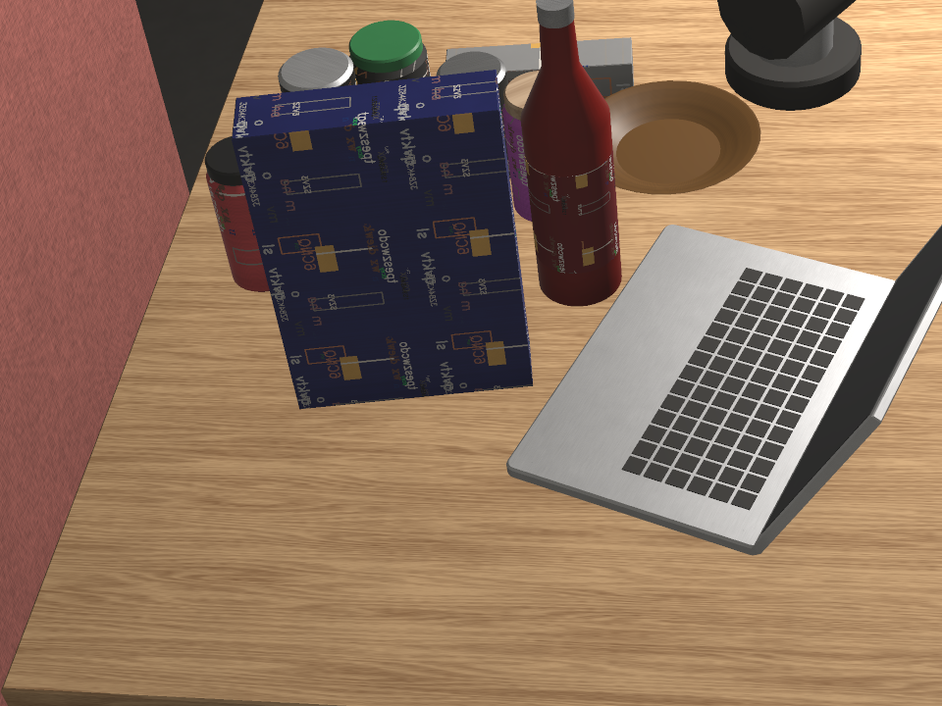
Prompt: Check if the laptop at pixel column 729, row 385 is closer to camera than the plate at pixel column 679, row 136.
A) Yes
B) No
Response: A)

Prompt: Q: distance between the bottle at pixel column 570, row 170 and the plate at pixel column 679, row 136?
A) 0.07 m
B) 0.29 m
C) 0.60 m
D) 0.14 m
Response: B)

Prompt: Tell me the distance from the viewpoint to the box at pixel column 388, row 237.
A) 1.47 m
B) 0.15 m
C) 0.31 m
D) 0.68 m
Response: A)

